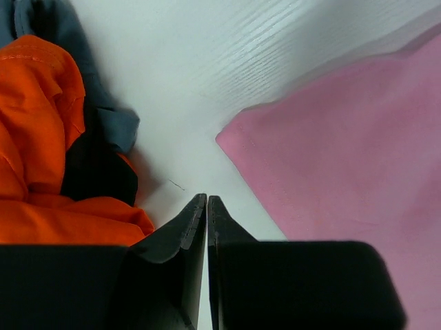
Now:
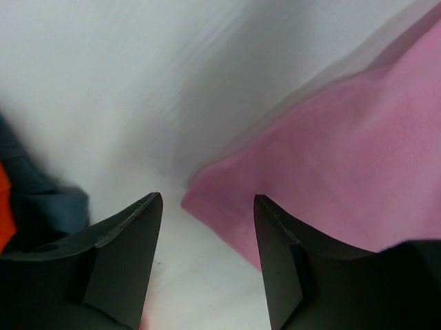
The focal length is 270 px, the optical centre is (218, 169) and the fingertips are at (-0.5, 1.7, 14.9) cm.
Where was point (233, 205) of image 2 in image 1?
[258, 149]
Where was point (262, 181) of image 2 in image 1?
[287, 132]
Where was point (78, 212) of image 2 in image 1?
[129, 130]
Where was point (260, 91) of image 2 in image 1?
[303, 52]
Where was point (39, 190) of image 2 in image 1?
[103, 105]
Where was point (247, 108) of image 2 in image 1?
[289, 66]
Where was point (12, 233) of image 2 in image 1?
[82, 131]
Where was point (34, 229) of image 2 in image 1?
[96, 135]
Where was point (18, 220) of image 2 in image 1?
[87, 124]
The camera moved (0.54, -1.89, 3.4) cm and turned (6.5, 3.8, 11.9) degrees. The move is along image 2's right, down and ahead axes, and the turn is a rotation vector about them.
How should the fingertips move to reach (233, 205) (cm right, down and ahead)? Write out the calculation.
Same point in image 1: (258, 149)
Lens distortion: small
With the camera's turn undone = (258, 149) rotated by (-6.5, -3.8, -11.9) degrees = (238, 174)
Shift in y = 174 - 205 = -31 px
Pixels from centre = 174 - 169 = 5 px
Depth = (focal length * move down - pixels from centre * move ahead) / shift = (270 * (-1.89) - 5 * 3.4) / (-31) = (-510.3 - 17) / (-31) = -527.3 / (-31) = 17.0 cm
Right of the camera = (x - centre x) * depth / focal length = (233 - 218) * 17.0 / 270 = 0.9 cm
Down from the camera = (y - centre y) * depth / focal length = (205 - 169) * 17.0 / 270 = 2.3 cm
Offset = (right, down, depth) - fingertips = (0.9, 2.3, 17.0) - (-0.5, 1.7, 14.9) = (1.4, 0.6, 2.1) cm
Between the fingers? no
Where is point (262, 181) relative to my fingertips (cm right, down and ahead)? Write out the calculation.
Same point in image 1: (287, 132)
Lens distortion: small
With the camera's turn undone = (287, 132) rotated by (-6.5, -3.8, -11.9) degrees = (262, 152)
Shift in y = 152 - 181 = -29 px
Pixels from centre = 152 - 169 = -17 px
Depth = (focal length * move down - pixels from centre * move ahead) / shift = (270 * (-1.89) - (-17) * 3.4) / (-29) = (-510.3 - (-57.8)) / (-29) = -452.5 / (-29) = 15.6 cm
Right of the camera = (x - centre x) * depth / focal length = (262 - 218) * 15.6 / 270 = 2.5 cm
Down from the camera = (y - centre y) * depth / focal length = (181 - 169) * 15.6 / 270 = 0.7 cm
Offset = (right, down, depth) - fingertips = (2.5, 0.7, 15.6) - (-0.5, 1.7, 14.9) = (3.0, -1.0, 0.7) cm
Between the fingers? maybe
